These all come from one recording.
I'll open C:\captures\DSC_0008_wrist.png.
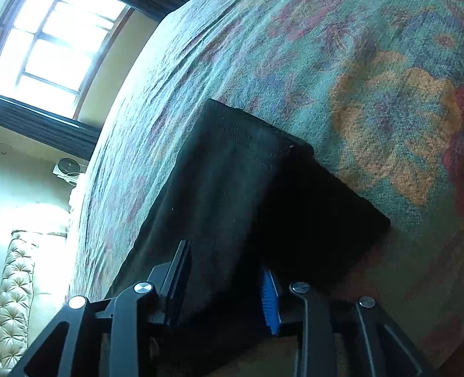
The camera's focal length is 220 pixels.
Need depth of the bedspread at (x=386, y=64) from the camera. 8.9 centimetres
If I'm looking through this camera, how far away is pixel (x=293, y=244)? 11.0 centimetres
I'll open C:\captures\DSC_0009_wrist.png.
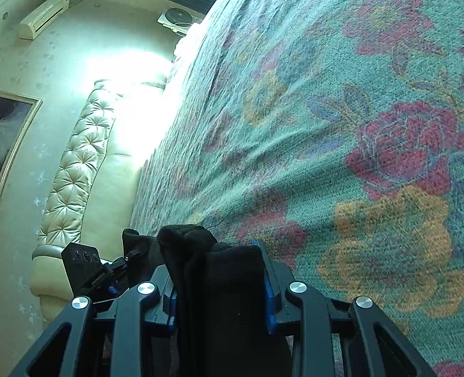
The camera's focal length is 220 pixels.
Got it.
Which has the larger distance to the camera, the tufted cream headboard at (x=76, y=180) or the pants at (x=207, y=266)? the tufted cream headboard
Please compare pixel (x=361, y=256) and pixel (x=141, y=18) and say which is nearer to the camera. pixel (x=361, y=256)
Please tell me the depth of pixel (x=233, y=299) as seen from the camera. 8.2 centimetres
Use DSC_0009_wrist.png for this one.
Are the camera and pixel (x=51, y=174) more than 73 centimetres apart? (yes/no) yes
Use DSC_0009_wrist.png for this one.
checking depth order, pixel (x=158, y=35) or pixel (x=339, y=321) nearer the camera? pixel (x=339, y=321)
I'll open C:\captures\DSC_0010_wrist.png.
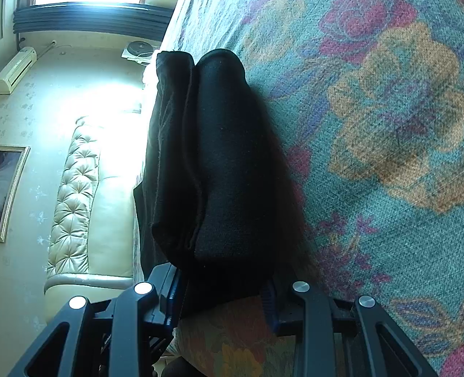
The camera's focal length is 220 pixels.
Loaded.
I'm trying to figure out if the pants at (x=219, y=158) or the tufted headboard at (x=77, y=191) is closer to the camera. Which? the pants
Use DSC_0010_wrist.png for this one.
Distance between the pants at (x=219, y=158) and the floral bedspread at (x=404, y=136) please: 7.8 centimetres
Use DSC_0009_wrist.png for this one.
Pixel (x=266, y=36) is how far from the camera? 24.9 centimetres
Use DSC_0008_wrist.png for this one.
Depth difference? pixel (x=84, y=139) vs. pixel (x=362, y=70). 243.5 centimetres
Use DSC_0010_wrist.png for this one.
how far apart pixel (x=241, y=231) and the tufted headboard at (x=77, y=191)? 147.1 centimetres
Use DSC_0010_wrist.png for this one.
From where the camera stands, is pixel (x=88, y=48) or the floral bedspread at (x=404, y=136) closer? the floral bedspread at (x=404, y=136)
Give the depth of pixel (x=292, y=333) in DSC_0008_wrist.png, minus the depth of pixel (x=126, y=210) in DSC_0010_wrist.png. -113.1 centimetres
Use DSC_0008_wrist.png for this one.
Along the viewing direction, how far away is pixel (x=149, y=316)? 6.2 centimetres
